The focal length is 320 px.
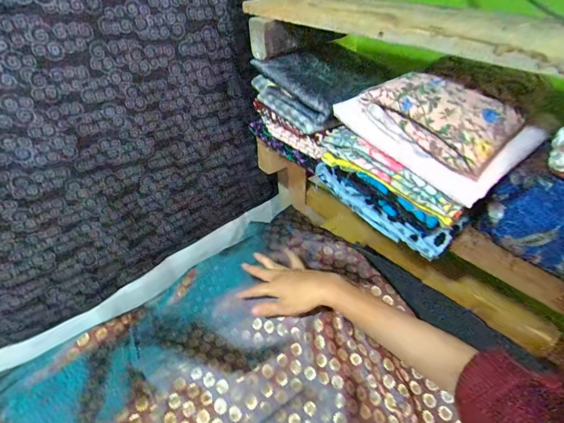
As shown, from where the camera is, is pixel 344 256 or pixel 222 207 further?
pixel 222 207

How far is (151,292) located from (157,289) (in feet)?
0.048

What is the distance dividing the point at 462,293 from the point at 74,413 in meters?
0.629

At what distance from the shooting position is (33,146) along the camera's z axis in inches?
17.63

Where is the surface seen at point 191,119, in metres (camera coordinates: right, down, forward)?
(-0.169, -0.171, 0.604)

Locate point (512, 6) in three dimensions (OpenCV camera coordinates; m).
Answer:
(0.298, -0.266, 0.421)

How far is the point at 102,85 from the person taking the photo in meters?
0.475

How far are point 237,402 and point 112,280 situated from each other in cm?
35.3

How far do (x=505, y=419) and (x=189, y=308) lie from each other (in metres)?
0.469

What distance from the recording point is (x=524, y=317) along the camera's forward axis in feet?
1.757

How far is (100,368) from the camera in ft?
1.526

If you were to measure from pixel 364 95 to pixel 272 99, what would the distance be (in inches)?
6.92

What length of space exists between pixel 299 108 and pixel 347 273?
0.275 m

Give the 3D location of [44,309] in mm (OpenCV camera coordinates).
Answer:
(-416, 172, 570)

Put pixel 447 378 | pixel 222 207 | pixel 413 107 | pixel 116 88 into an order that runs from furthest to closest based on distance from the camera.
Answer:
pixel 222 207 > pixel 116 88 > pixel 447 378 > pixel 413 107

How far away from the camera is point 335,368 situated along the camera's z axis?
45.1cm

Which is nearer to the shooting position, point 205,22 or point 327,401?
point 327,401

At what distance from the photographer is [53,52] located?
0.418 meters

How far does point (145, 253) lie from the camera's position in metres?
0.661

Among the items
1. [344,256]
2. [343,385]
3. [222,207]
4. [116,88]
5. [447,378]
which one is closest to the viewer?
[447,378]

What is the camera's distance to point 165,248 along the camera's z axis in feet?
2.274

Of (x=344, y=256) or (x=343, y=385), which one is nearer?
(x=343, y=385)

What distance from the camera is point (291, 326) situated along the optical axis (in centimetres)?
50.2
